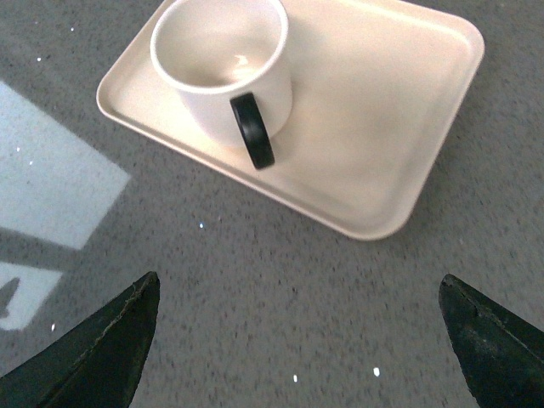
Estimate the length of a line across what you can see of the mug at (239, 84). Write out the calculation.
True size ≈ 8.6 cm
Edge pixels: (170, 84), (291, 84)
Apparent size = 291 - 170 = 121 px
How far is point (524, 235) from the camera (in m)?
0.245
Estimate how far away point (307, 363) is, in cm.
23.6
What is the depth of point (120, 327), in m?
0.076
